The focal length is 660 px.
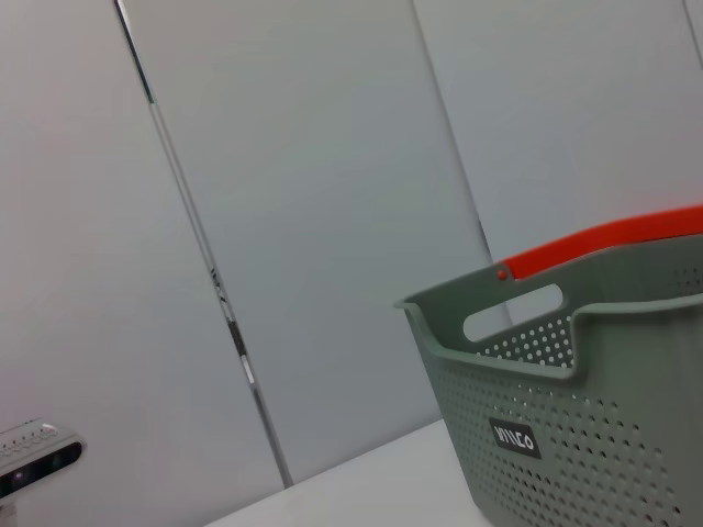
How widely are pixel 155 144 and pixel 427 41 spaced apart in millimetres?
376

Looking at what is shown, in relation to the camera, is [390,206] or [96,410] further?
[390,206]

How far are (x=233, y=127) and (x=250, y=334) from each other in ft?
0.844

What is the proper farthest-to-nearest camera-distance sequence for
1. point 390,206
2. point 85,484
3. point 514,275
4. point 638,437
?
point 390,206 > point 85,484 > point 514,275 > point 638,437

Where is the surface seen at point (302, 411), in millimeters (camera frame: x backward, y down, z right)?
(-847, 185, -71)

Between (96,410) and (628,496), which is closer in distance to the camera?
(628,496)

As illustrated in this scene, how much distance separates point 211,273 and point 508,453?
1.543ft

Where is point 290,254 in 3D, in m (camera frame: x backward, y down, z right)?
(-0.844, -0.015, -0.086)

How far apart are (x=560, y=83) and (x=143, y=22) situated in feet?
1.600

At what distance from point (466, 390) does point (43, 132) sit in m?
0.573

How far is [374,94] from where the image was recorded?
0.874 metres

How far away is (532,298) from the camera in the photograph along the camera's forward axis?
35.11 inches

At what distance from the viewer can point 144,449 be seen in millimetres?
795

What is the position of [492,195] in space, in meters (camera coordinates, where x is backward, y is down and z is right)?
(-0.868, -0.092, 0.175)

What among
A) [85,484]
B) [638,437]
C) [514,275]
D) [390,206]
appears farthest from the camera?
[390,206]

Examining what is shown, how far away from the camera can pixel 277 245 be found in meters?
0.839

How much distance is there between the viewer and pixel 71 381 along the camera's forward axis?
0.775 meters

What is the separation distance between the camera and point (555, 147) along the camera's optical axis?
0.734 m

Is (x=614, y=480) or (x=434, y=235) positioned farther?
(x=434, y=235)

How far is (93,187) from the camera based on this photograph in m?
0.783

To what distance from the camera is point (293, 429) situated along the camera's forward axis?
2.767 ft

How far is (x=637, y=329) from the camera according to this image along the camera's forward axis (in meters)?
0.299

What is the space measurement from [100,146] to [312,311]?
320 mm
